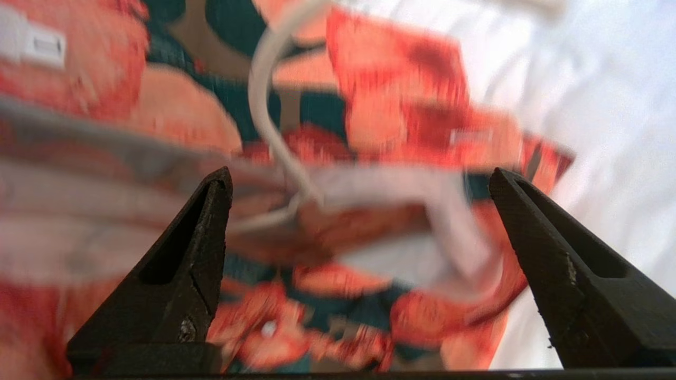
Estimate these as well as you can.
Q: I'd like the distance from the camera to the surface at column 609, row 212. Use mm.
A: Depth: 262 mm.
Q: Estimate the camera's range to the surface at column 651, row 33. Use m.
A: 0.27 m from the camera.
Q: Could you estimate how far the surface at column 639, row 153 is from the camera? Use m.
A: That's 0.26 m.
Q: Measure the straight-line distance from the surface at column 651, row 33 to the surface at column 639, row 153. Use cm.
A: 10 cm
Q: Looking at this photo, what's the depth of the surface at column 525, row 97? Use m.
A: The surface at column 525, row 97 sits about 0.30 m away.
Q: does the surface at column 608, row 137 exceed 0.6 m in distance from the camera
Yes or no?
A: No.
